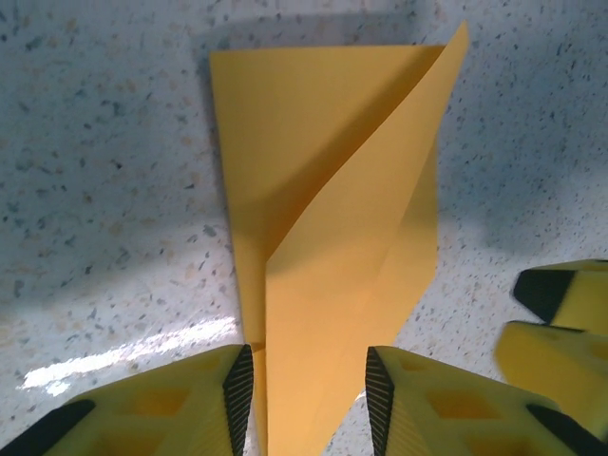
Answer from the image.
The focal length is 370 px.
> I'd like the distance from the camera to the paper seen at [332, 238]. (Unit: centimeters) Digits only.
12.4
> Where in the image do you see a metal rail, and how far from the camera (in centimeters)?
can't see any metal rail
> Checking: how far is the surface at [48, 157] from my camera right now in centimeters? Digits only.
9.7
